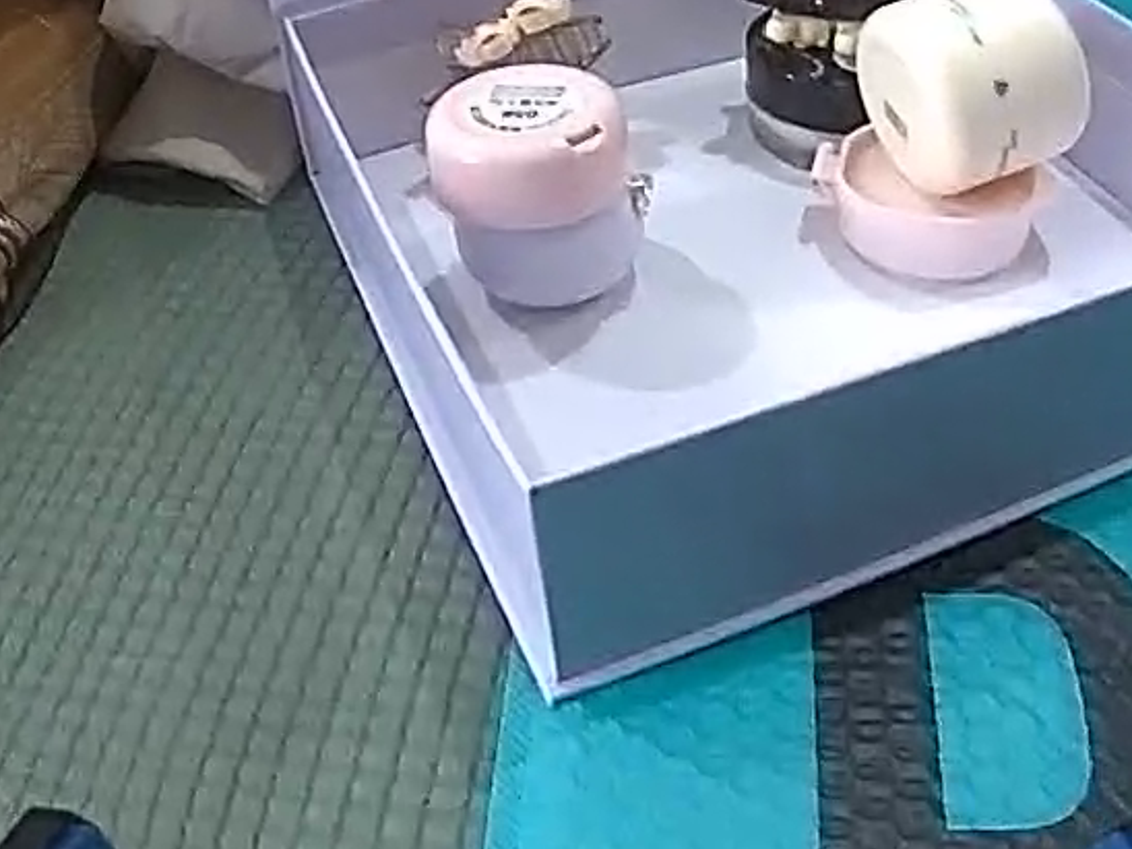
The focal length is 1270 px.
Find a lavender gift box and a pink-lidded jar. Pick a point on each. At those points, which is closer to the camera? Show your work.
Lavender gift box: at (850, 455), depth ≈ 23.9 cm
Pink-lidded jar: at (533, 186), depth ≈ 29.0 cm
Comparison: 23.9 < 29.0
Closer: lavender gift box
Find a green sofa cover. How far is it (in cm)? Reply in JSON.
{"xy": [151, 620], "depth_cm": 28.0}
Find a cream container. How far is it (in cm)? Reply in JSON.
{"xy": [973, 77], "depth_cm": 29.5}
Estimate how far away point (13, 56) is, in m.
0.366
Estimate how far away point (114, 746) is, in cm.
25.3
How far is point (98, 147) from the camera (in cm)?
40.2
